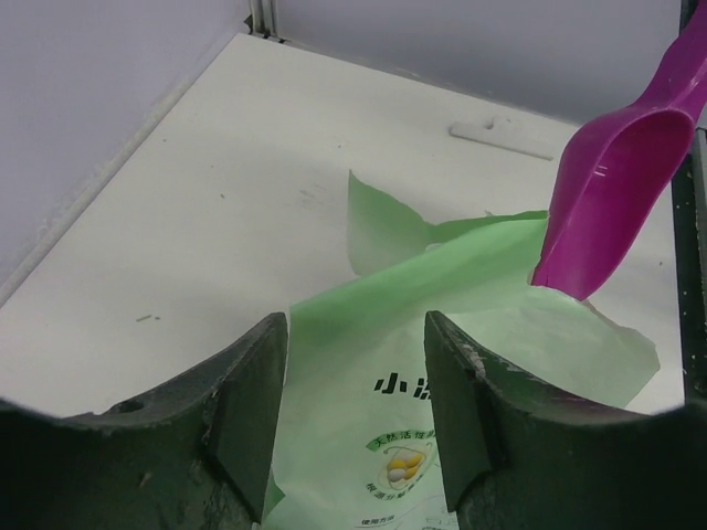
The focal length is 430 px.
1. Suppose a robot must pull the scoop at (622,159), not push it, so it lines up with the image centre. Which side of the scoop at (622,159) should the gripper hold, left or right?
left
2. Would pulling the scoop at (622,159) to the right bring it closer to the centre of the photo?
no
